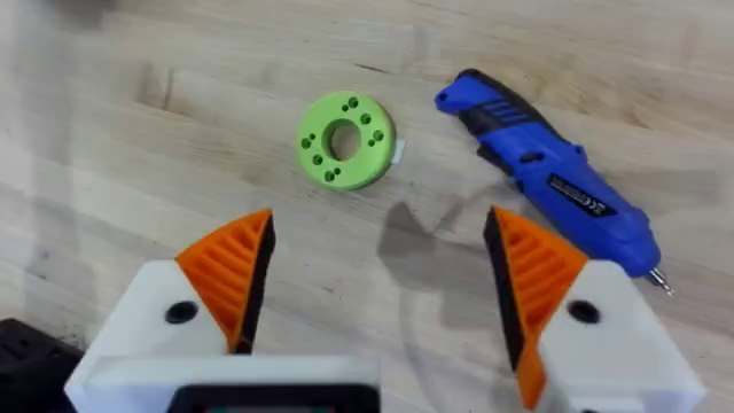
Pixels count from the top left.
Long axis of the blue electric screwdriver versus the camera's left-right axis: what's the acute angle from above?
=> 46 deg
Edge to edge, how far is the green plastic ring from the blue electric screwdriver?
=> 0.043 m
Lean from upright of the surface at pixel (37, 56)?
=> 90 deg
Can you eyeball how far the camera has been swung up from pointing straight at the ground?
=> 16 deg
